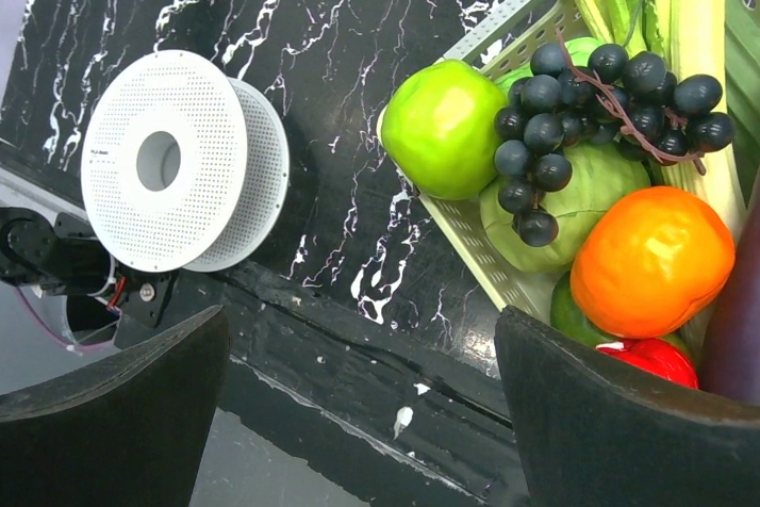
I need the approach-axis distance from the fingertips to the tray seen at (474, 257). Give it in inches. No need to be exact.
4 inches

Report the distance the white spool seen at (217, 128) lies ahead of the fingertips along the gripper's heading. Give it in inches. No need to be exact.
10 inches

